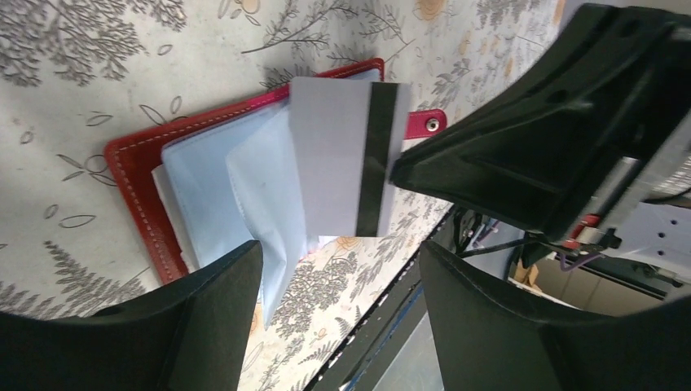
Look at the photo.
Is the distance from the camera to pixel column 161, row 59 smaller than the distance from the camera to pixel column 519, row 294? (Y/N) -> N
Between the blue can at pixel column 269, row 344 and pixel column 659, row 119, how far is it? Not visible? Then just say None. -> None
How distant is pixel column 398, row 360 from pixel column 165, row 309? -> About 16.2 in apart.
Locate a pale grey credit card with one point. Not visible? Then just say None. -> column 334, row 155
